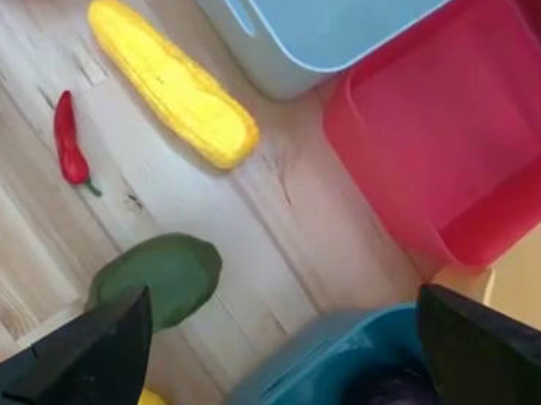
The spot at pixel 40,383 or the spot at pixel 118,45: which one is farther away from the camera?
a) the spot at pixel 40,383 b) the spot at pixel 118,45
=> b
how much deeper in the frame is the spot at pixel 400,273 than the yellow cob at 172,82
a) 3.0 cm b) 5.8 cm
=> b
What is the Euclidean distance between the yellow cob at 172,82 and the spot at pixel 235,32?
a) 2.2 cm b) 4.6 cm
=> b
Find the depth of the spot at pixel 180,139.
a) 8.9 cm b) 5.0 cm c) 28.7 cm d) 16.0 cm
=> c
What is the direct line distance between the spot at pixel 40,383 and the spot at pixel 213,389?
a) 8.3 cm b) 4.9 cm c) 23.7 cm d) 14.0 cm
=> c
